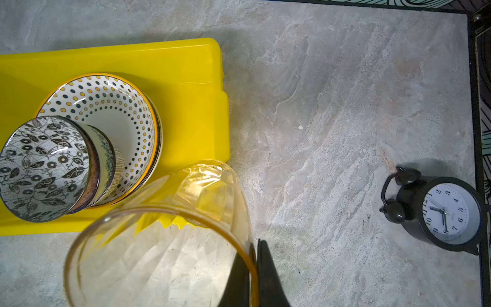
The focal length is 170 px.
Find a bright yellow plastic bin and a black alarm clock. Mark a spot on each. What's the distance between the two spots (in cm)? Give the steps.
Bright yellow plastic bin: pixel (176, 70), depth ≈ 29.5 cm
Black alarm clock: pixel (437, 207), depth ≈ 26.7 cm
Offset in the image plane ≈ 46.5 cm
Depth offset = 29.5 - 26.7 = 2.8 cm
Straight-line distance = sqrt(offset in the image plane^2 + depth offset^2) = sqrt(46.5^2 + 2.8^2) = 46.6 cm
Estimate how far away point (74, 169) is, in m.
0.25
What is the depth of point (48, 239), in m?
0.32
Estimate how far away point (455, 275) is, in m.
0.29
